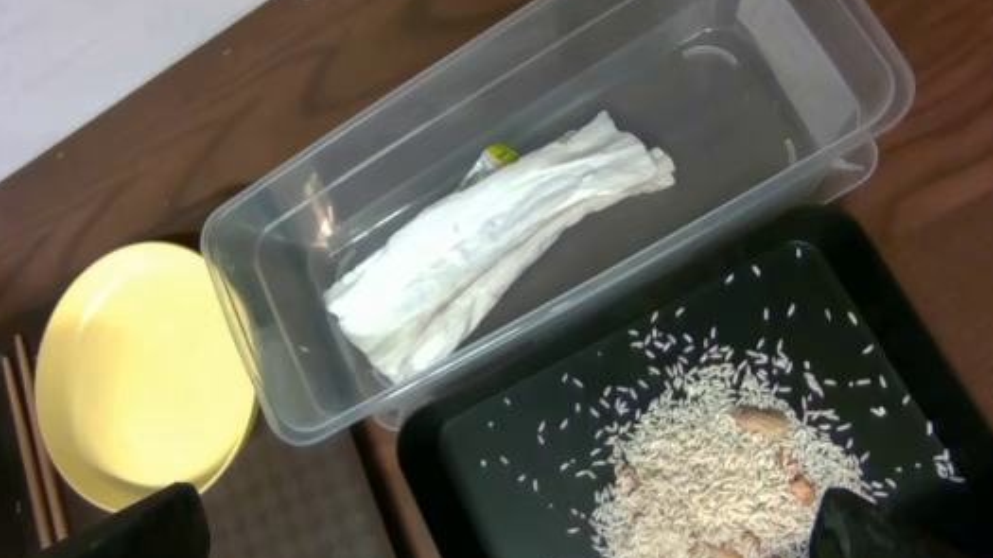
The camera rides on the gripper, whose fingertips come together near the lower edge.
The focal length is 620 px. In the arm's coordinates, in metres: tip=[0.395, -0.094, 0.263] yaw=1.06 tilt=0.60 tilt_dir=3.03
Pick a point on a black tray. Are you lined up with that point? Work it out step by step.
Black tray: pixel (500, 521)
Going straight down, the gripper lands at: (623, 435)
Gap right in the picture ≈ -0.073 m
Gap up in the picture ≈ -0.052 m
Picture right, in the arm's axes = (cos(yaw), sin(yaw)) = (cos(1.06), sin(1.06)) = (0.489, 0.872)
Picture up, in the arm's axes = (-sin(yaw), cos(yaw)) = (-0.872, 0.489)
Move = gap right · picture right + gap up · picture up = -0.073 · (0.489, 0.872) + (-0.052) · (-0.872, 0.489) = (0.010, -0.089) m
New position = tip + move = (0.395, -0.094) + (0.010, -0.089) = (0.405, -0.183) m
Length of the move = √(0.010² + (-0.089)²) = 0.090 m
Lined up (within 0.02 m)? 0.090 ≥ 0.02, so no
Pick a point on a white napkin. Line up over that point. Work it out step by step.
White napkin: pixel (420, 292)
Going straight down, the gripper lands at: (623, 435)
Gap right in the picture ≈ -0.109 m
Gap up in the picture ≈ 0.080 m
Picture right, in the arm's axes = (cos(yaw), sin(yaw)) = (cos(1.06), sin(1.06)) = (0.489, 0.872)
Picture up, in the arm's axes = (-sin(yaw), cos(yaw)) = (-0.872, 0.489)
Move = gap right · picture right + gap up · picture up = -0.109 · (0.489, 0.872) + 0.080 · (-0.872, 0.489) = (-0.123, -0.056) m
New position = tip + move = (0.395, -0.094) + (-0.123, -0.056) = (0.272, -0.150) m
Length of the move = √((-0.123)² + (-0.056)²) = 0.135 m
Lined up to begin with (within 0.02 m)? 0.135 ≥ 0.02, so no
